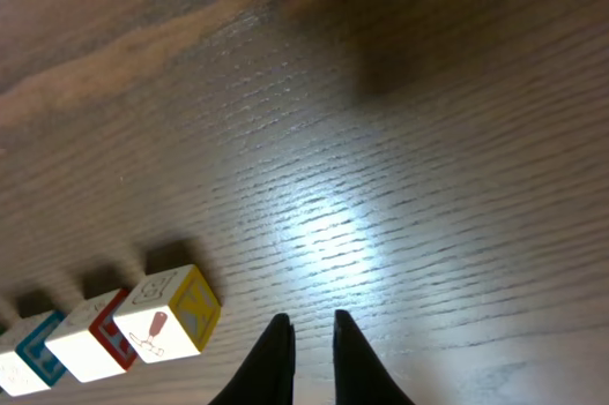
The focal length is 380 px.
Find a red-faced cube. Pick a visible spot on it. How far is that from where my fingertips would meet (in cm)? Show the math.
Where the fingertips would meet: at (304, 343), depth: about 9.5 cm
Red-faced cube: at (89, 344), depth: about 17.0 cm
Ahead = object depth - fingertip depth = 17.0 - 9.5 = 7.5 cm
Right of the fingertips: about -9.8 cm
Down from the fingertips: about 2.8 cm
Distance = sqrt(ahead^2 + right^2 + down^2) = sqrt(7.5^2 + (-9.8)^2 + 2.8^2) = 12.7 cm
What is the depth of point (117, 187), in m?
0.16
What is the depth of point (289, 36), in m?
0.13
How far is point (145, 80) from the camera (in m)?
0.14
